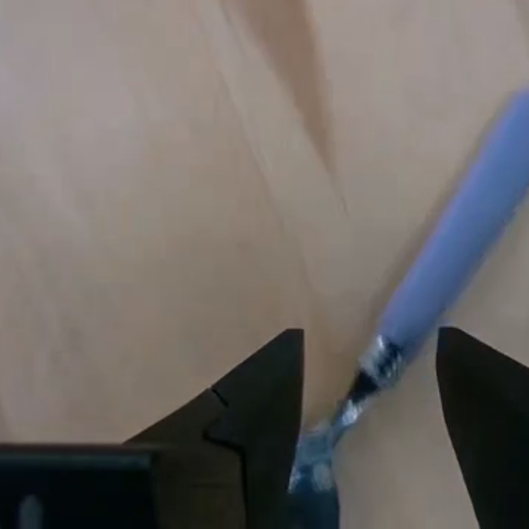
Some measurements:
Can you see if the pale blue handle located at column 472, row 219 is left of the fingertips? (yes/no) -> No
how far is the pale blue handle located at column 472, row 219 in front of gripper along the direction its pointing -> About 3 centimeters
